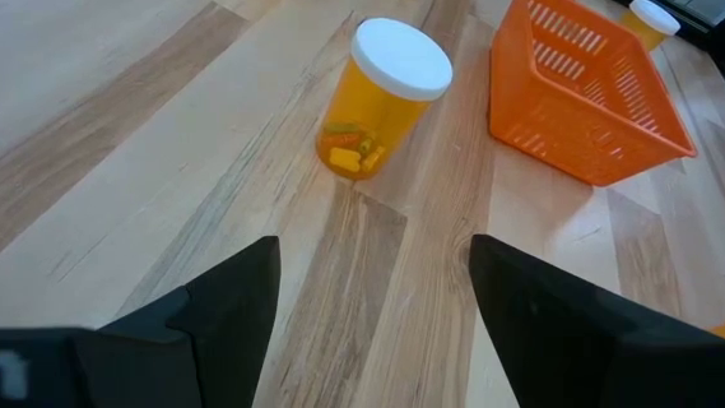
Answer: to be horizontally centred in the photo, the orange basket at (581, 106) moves left.
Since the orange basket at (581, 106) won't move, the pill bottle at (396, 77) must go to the right in the image to meet it.
